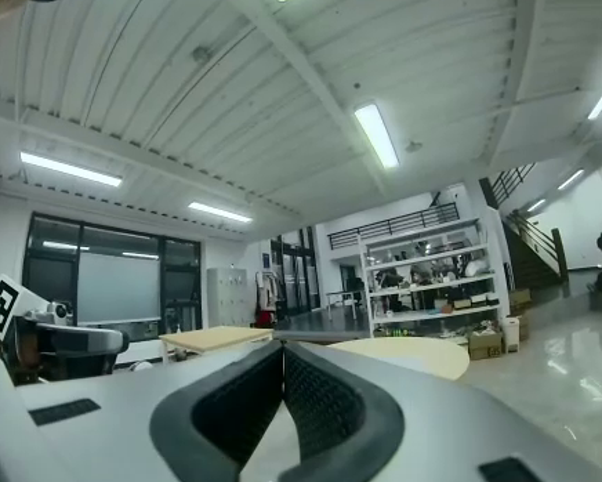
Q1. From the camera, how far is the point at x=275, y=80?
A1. 153.6 cm or so.

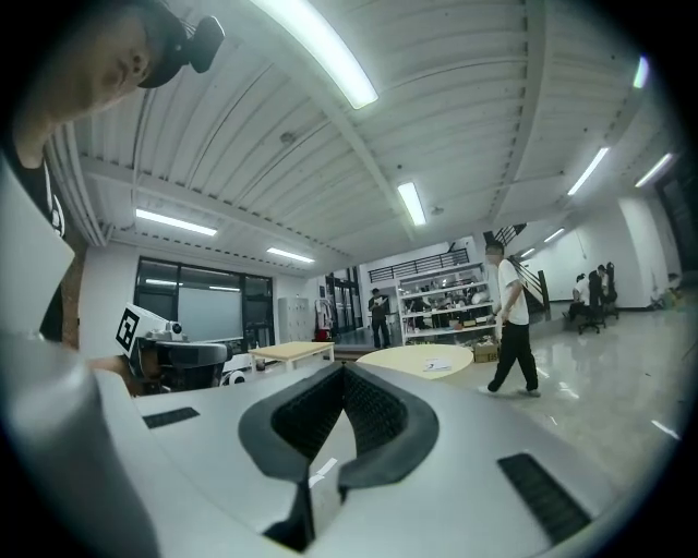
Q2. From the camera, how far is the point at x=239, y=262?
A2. 405.2 cm or so.

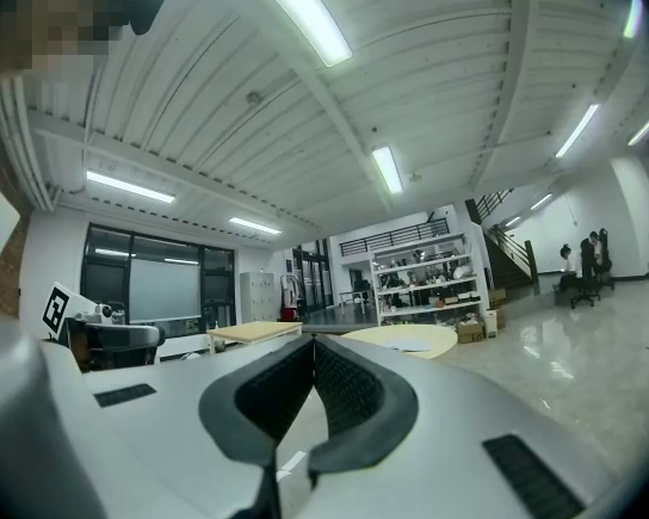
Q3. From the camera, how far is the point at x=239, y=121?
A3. 142.9 cm or so.

